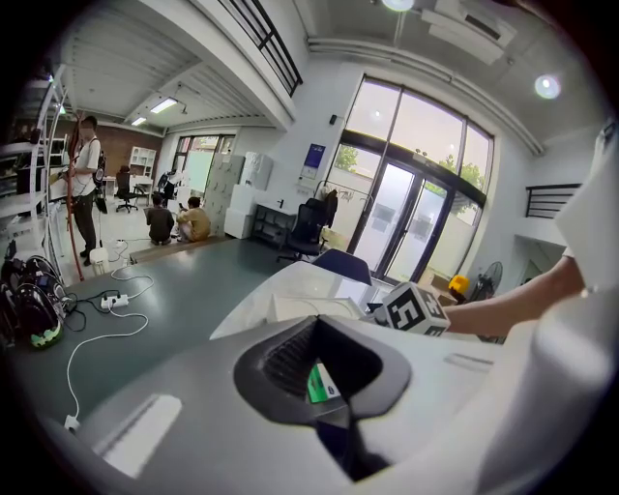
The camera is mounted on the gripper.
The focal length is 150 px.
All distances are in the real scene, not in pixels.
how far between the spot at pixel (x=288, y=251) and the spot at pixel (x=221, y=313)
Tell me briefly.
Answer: Somewhere around 1.76 meters.
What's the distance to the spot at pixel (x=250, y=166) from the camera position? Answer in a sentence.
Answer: Its depth is about 2.47 meters.
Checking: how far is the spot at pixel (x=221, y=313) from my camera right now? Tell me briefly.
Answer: Around 1.07 meters.
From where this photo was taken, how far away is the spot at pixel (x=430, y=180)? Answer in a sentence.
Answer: I'd say 2.27 meters.
